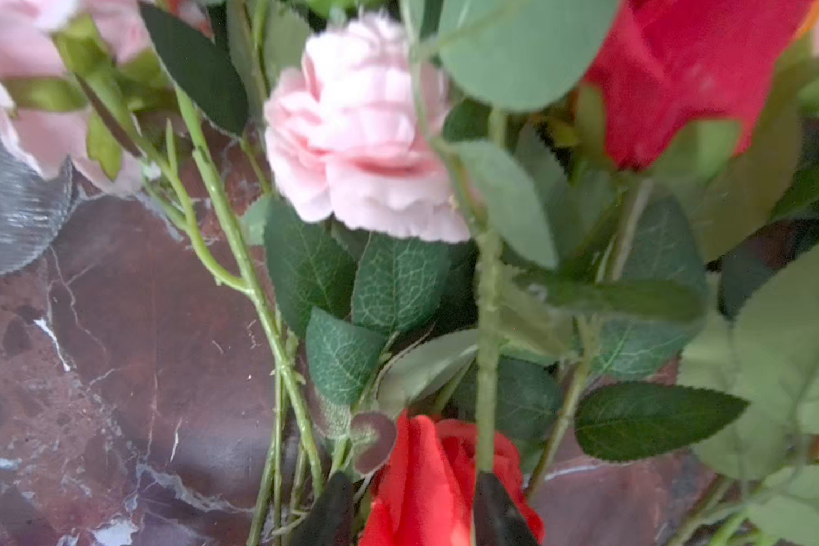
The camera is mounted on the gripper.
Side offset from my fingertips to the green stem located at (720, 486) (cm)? About 12 cm to the right.
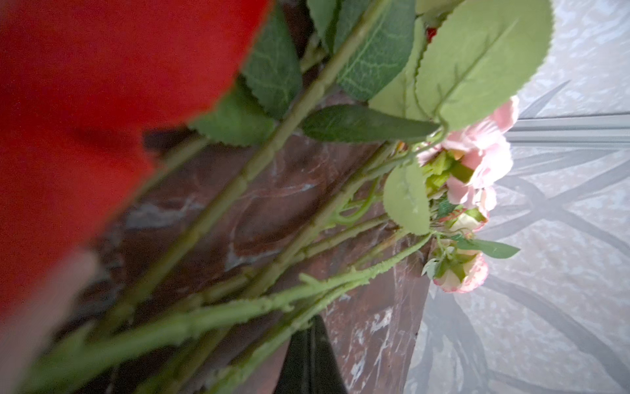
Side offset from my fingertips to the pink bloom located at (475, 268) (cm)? About 20 cm to the right.
